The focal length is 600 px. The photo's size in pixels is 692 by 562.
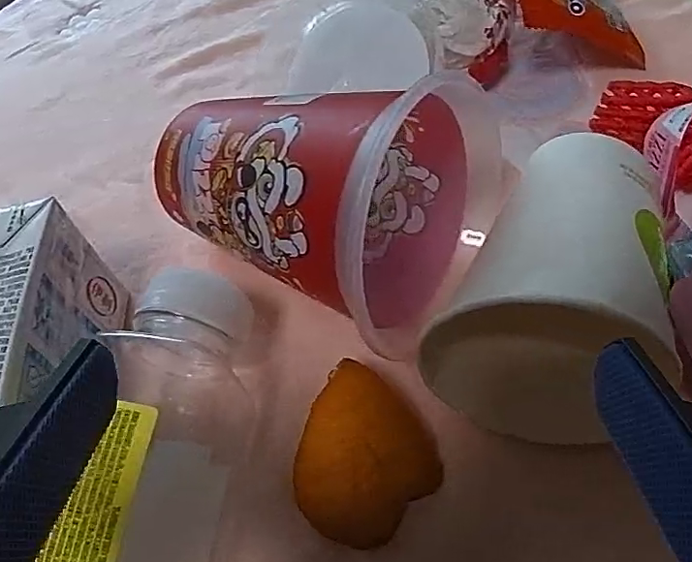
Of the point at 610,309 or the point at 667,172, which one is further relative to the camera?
the point at 667,172

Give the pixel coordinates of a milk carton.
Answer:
(14, 303)

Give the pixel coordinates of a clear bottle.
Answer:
(149, 487)

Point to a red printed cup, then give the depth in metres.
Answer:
(314, 197), 0.165 metres

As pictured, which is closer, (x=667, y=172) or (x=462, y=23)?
(x=667, y=172)

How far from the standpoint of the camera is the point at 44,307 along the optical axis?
0.183 metres

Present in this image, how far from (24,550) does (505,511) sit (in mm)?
138

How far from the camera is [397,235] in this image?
0.208 metres

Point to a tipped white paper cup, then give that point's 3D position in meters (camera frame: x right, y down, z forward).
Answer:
[556,274], at (0.050, 0.000, 0.136)

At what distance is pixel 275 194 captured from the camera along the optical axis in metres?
0.176

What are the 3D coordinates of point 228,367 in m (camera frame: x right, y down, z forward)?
(-0.042, 0.032, 0.212)

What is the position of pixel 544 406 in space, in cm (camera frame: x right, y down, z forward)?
(5.5, 3.7, 16.0)

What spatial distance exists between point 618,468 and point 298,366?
115 mm

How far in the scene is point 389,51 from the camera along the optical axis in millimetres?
252

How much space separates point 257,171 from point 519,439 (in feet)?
0.389

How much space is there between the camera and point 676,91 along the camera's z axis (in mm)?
216

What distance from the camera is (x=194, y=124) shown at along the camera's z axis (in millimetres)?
214

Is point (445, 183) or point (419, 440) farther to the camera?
point (445, 183)

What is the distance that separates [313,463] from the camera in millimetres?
171

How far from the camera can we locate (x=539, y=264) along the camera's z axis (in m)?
0.141

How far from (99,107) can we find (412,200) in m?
0.229
